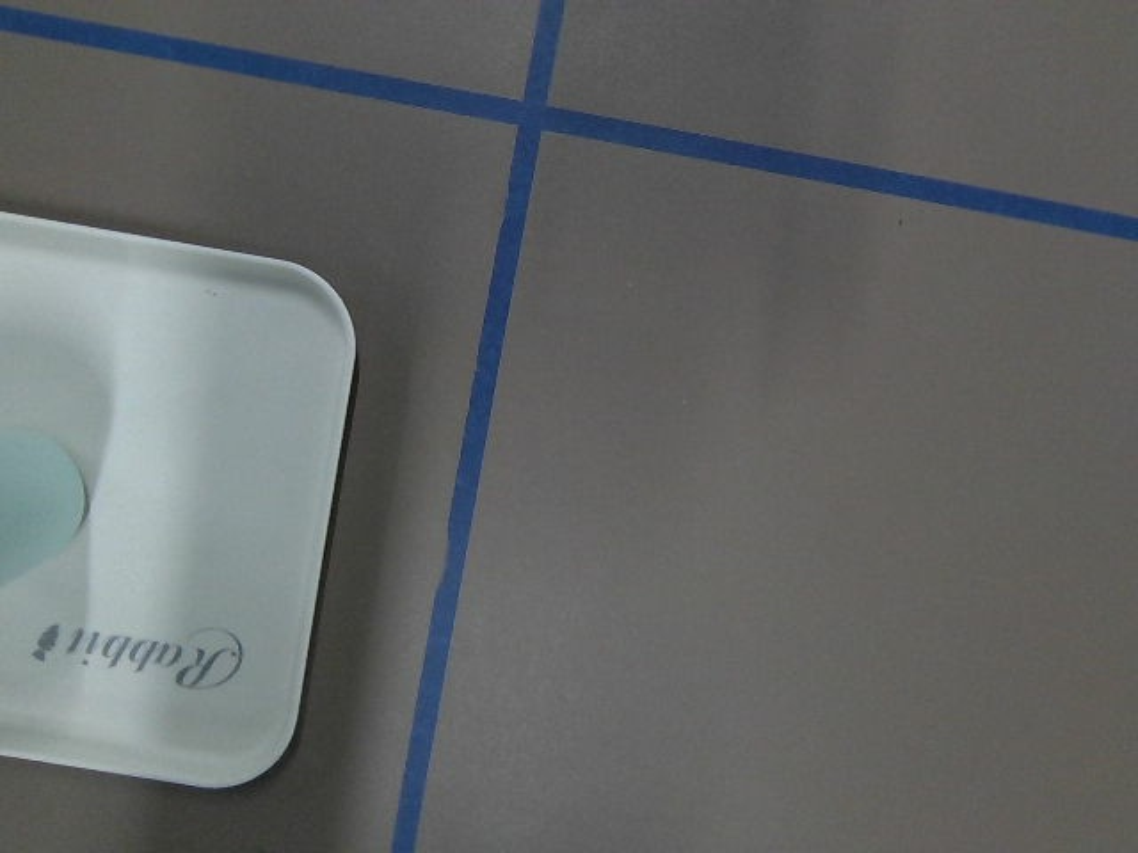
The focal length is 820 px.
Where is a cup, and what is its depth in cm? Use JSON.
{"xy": [29, 505], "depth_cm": 34.8}
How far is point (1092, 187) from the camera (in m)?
0.356
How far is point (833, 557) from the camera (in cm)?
36.3
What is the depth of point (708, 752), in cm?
36.6
